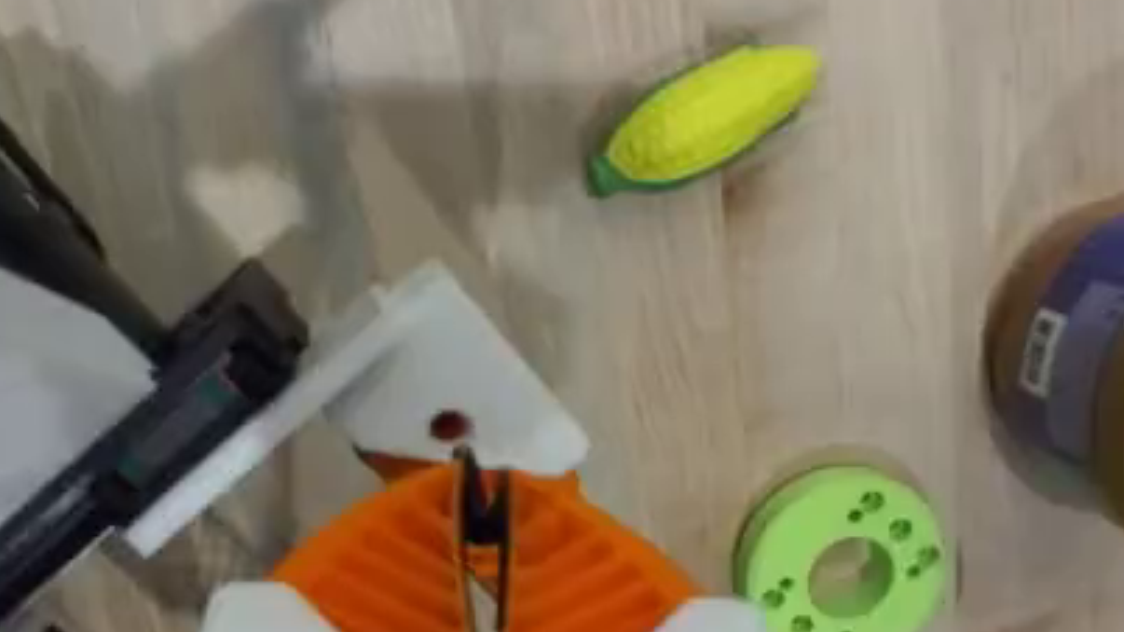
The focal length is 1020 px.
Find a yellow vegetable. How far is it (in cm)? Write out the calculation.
Position in the image: (736, 96)
Edge pixels: (590, 175), (818, 61)
Span in pixels = √((818 − 590)² + (175 − 61)²) = 255 px
Real span ≈ 9.0 cm
Distance from the camera = focal length × real span ÷ span in pixels = 1020 × 9.0 ÷ 255 = 36.0 cm
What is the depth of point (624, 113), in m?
0.386
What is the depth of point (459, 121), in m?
0.381
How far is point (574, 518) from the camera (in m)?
0.178
